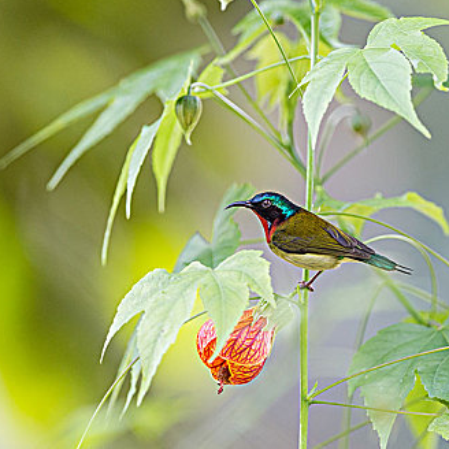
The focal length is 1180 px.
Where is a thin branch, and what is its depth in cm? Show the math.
Pixel: (371, 408)
Edges: (310, 401), (435, 415)
Size in the image = sqrt((435 - 310)**2 + (415 - 401)**2) = 126 px
Actual size ~ 6.1 cm
Distance = focal length * actual size / size in the image = 1180 * 6.1 / 126 = 57.1 cm
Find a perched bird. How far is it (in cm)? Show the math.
Pixel: (310, 237)
Edges: (232, 203), (409, 273)
Size in the image = sqrt((409 - 232)**2 + (273 - 203)**2) = 190 px
Actual size ~ 8.6 cm
Distance = focal length * actual size / size in the image = 1180 * 8.6 / 190 = 53.4 cm
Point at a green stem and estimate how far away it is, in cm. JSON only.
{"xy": [420, 244], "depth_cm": 62.3}
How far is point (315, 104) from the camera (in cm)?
50.4
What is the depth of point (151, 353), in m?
0.498
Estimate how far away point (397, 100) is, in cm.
49.3
